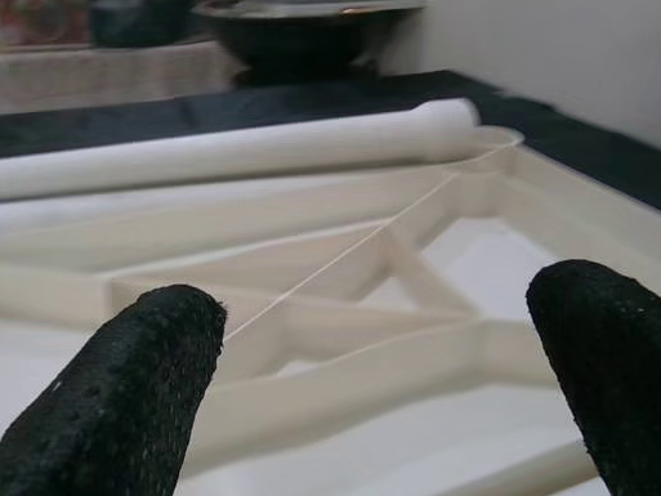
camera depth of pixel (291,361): 254 millimetres
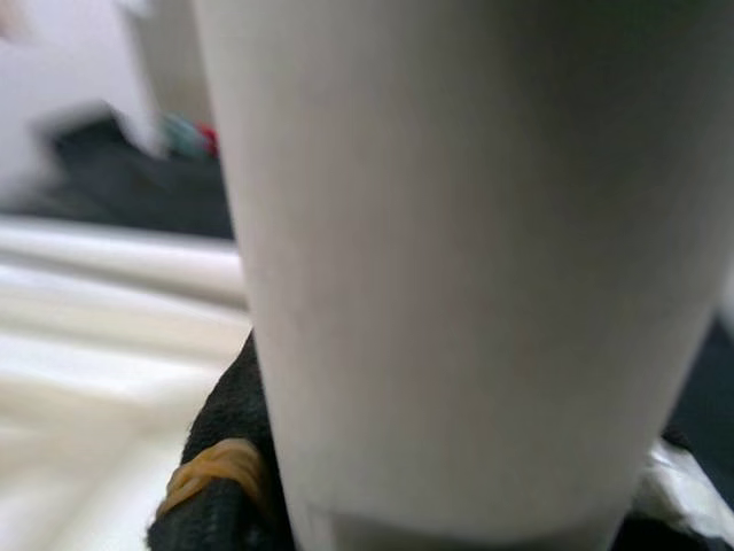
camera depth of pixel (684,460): 68 millimetres
